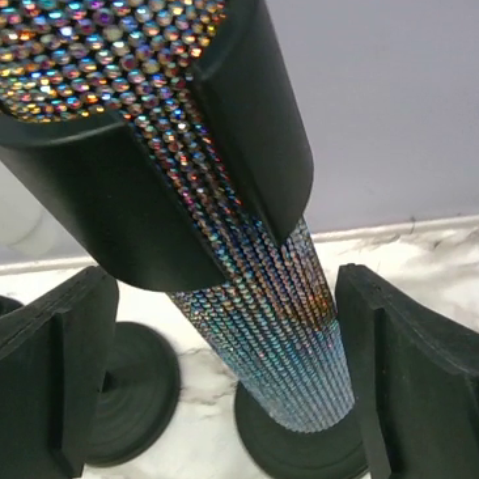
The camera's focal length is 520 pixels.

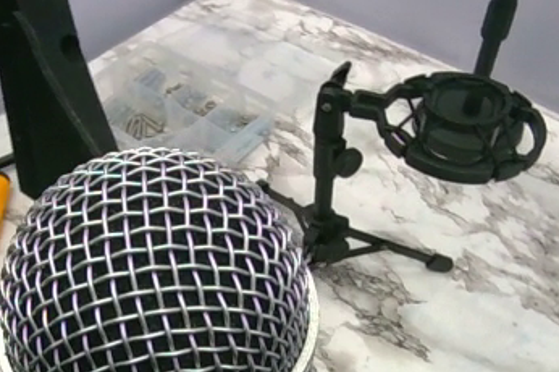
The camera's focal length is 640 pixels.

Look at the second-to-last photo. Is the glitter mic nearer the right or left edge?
left
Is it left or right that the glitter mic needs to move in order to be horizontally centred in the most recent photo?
right
